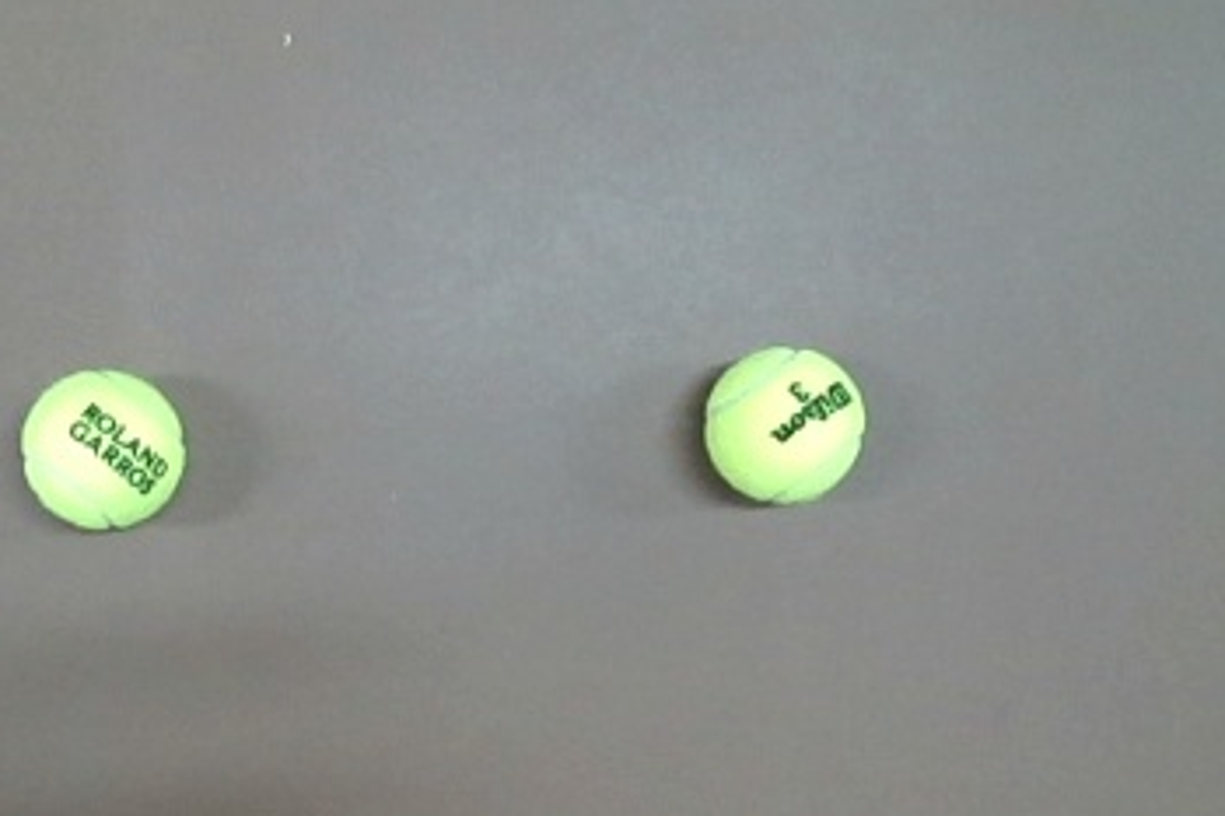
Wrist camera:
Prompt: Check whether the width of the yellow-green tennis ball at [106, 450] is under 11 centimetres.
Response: yes

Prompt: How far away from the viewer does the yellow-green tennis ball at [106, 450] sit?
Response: 56 centimetres

